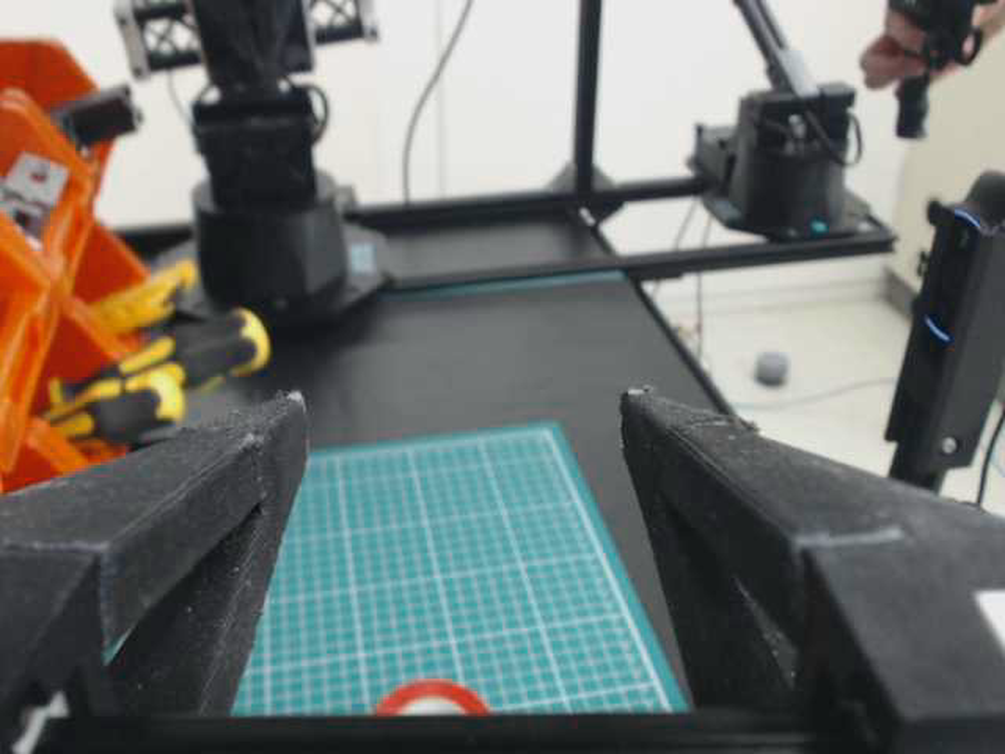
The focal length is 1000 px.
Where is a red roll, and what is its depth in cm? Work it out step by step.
Location: (426, 695)
Edges: (383, 697), (481, 697)
Size in pixels = 481 - 383 = 98 px
Real size ~ 4.7 cm
Distance = focal length * real size / size in pixels = 1000 * 4.7 / 98 = 48.0 cm
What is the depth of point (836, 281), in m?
2.266
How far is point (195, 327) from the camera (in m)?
0.463
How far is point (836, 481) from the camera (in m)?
0.112
